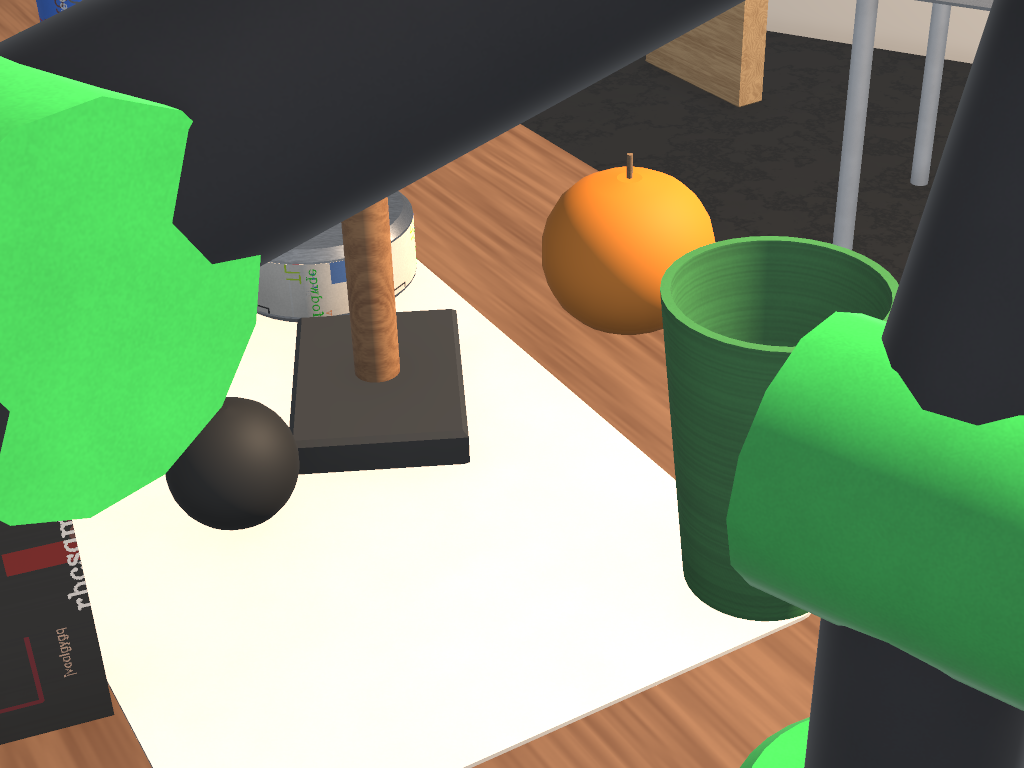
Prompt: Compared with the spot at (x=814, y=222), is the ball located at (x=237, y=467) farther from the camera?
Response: no

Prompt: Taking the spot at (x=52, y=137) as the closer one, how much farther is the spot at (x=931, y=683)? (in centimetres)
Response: approx. 11.1 cm

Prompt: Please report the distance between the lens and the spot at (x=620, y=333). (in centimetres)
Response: approx. 63.3 cm

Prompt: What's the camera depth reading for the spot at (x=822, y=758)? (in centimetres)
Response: approx. 35.6 cm

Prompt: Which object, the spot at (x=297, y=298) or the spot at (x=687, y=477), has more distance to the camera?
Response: the spot at (x=297, y=298)

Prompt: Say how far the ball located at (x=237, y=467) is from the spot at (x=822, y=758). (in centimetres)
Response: approx. 23.1 cm

